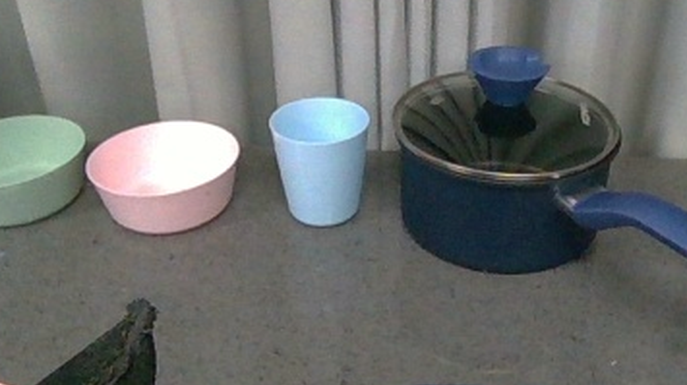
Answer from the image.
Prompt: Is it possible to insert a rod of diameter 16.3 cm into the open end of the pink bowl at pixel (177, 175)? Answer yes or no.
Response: No.

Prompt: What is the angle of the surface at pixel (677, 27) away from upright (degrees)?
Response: Approximately 2°.

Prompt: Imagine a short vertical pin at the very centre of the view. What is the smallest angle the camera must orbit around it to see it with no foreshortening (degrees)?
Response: Approximately 32°.

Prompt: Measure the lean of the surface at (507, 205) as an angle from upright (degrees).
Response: Approximately 2°.

